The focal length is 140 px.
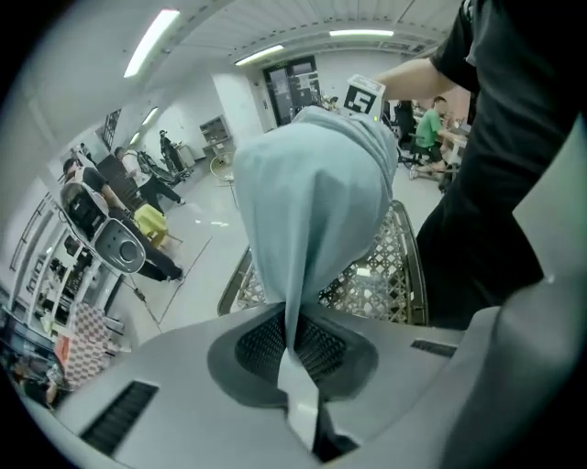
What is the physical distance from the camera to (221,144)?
2961 mm

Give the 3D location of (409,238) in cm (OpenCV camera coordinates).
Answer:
(44.4, 1.5, 42.3)

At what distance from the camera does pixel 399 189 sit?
5.288ft

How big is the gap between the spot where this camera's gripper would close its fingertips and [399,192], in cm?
217.5

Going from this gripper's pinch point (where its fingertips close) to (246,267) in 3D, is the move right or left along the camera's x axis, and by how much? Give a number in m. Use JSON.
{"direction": "left", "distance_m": 0.173}

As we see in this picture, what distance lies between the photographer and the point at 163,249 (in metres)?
1.742

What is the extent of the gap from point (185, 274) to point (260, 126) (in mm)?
4705

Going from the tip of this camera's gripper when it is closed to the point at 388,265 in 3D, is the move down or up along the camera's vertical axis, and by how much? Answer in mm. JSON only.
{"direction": "down", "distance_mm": 46}

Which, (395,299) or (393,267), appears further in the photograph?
(393,267)

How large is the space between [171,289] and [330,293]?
5.947ft

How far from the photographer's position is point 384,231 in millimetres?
474

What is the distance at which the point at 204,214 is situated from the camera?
80.57 inches

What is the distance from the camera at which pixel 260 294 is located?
0.422 meters

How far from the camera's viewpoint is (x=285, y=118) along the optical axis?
4.414 meters

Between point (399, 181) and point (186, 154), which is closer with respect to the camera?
point (399, 181)

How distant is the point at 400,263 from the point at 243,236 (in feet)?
4.874

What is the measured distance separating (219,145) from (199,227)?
250.6cm

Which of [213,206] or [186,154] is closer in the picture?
[213,206]

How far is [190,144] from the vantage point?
132.67 inches

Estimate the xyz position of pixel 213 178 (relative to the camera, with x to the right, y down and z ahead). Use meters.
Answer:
(-1.914, -1.405, 3.029)

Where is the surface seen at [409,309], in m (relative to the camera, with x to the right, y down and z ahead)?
(0.340, 0.214, 0.294)

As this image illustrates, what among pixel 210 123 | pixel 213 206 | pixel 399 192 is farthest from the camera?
pixel 210 123

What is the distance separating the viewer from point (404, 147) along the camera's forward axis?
1.557 m

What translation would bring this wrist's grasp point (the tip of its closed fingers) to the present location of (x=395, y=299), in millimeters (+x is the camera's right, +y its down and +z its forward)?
(296, 136, 211)

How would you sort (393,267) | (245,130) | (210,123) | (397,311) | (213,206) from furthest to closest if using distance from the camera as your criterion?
(245,130)
(210,123)
(213,206)
(393,267)
(397,311)

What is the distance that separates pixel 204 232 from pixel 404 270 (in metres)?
2.124

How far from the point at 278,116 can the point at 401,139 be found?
4799 millimetres
